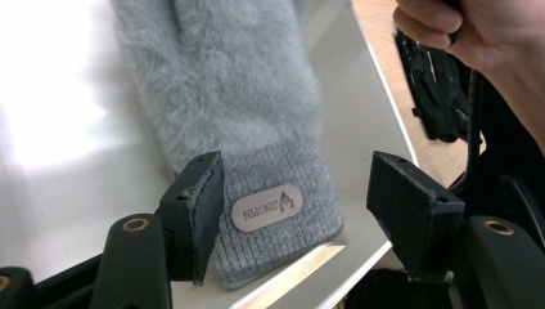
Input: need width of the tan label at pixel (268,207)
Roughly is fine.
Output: 0.02 m
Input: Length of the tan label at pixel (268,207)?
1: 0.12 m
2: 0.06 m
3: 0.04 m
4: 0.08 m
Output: 3
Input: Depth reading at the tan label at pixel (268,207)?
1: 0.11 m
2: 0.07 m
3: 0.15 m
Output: 3
